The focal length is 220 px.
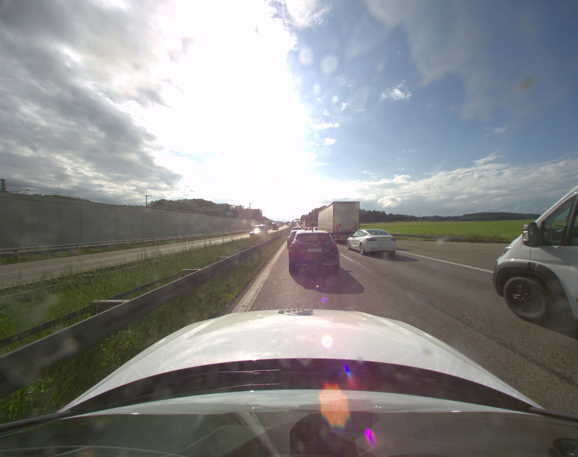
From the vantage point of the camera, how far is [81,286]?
10.8 feet

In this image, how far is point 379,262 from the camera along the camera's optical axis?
373 inches

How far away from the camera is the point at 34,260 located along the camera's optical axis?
49.9 ft

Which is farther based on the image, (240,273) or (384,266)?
(384,266)

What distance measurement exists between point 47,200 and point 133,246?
8627 mm

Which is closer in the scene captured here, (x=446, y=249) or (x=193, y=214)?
(x=446, y=249)

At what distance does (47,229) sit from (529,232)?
110 feet

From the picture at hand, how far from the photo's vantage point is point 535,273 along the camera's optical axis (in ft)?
10.7

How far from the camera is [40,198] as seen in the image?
21.1 metres

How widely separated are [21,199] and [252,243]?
2480 cm

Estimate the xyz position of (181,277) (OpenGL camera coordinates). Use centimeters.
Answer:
(-200, -89, -388)

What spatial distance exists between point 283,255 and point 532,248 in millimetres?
9995

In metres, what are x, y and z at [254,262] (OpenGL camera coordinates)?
(-1.51, -1.34, -8.48)

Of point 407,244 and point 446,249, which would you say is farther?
point 407,244

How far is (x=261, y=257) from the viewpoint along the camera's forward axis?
31.9 ft

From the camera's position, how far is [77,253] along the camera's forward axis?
18.3 metres

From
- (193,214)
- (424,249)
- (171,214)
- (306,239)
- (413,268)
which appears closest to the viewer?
(306,239)

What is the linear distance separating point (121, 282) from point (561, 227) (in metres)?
6.68

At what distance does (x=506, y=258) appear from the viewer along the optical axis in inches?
149

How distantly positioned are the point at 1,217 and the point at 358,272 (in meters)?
29.1

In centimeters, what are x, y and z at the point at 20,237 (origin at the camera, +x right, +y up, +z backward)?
(-2457, -96, -1949)

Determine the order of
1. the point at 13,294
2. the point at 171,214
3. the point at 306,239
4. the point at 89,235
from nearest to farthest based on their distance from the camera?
the point at 13,294 → the point at 306,239 → the point at 89,235 → the point at 171,214

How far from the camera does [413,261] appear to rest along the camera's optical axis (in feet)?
30.9
